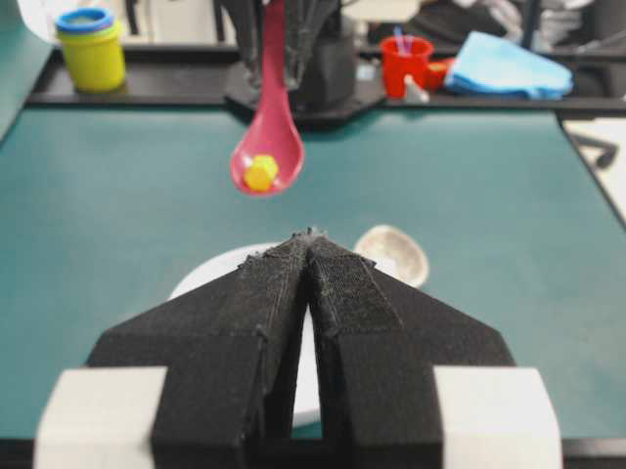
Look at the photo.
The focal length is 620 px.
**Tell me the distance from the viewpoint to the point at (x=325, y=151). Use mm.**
About 676mm.

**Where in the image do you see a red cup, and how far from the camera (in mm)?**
(x=406, y=61), 783mm

